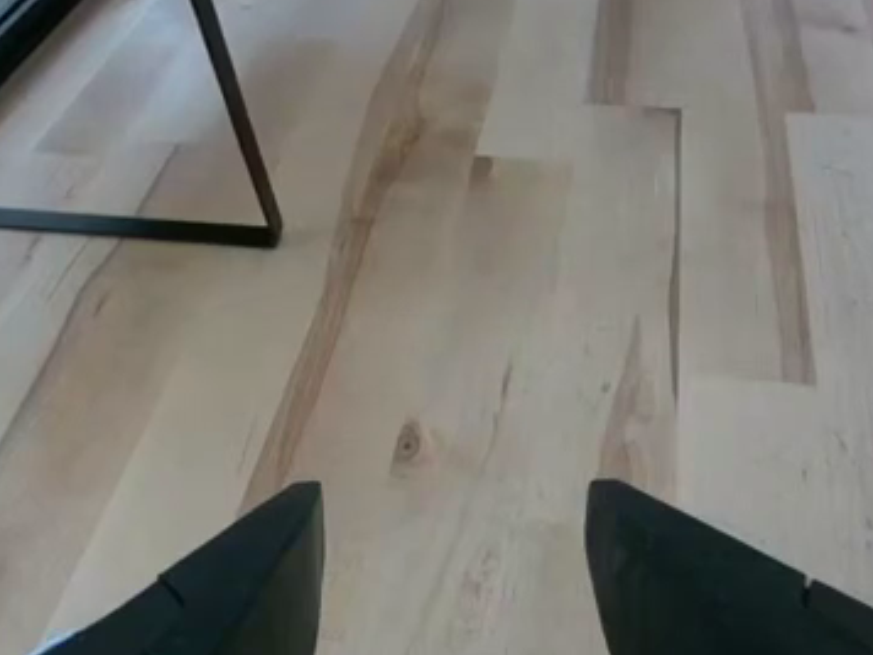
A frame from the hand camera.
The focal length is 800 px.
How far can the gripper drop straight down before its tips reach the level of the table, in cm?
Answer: 12 centimetres
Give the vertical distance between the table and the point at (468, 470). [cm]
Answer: 0 centimetres
